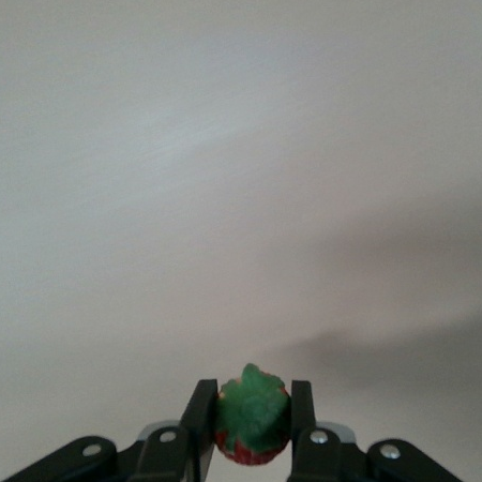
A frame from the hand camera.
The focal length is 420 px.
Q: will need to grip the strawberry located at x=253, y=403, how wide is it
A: 2.4 centimeters
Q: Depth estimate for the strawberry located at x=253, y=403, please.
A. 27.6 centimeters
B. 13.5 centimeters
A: B
